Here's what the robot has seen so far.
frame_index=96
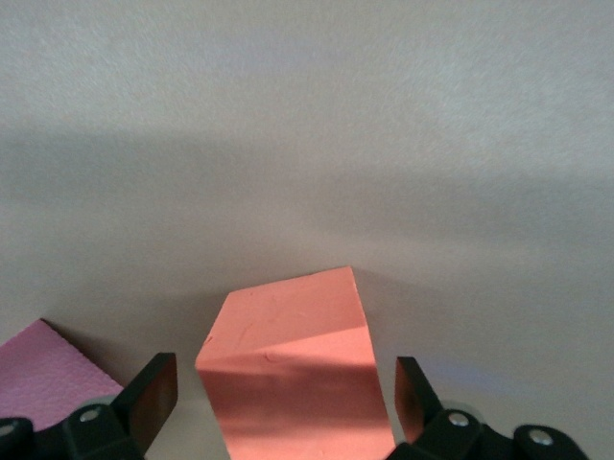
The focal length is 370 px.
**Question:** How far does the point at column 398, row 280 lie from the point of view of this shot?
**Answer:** 0.181m

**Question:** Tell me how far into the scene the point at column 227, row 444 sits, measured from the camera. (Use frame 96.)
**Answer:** 0.136m

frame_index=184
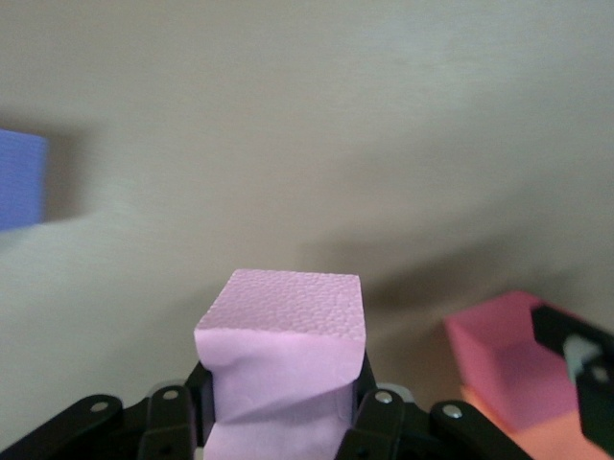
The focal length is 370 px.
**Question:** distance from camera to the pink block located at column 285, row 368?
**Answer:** 0.123m

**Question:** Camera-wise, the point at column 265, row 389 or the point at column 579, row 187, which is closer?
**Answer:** the point at column 265, row 389

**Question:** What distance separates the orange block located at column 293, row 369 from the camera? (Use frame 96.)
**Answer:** 0.128m

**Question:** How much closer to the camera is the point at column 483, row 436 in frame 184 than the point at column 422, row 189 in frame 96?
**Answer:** 0.073m

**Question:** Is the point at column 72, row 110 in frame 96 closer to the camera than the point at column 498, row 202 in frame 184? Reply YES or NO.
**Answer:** YES

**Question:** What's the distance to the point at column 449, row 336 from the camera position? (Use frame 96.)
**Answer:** 0.189m

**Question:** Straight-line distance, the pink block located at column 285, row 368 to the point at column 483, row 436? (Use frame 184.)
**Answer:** 0.060m

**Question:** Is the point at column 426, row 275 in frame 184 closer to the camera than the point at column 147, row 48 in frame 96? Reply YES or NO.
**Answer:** NO

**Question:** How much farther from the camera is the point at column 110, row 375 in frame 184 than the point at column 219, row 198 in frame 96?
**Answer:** 0.095m

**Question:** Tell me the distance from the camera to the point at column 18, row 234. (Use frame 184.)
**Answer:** 0.246m

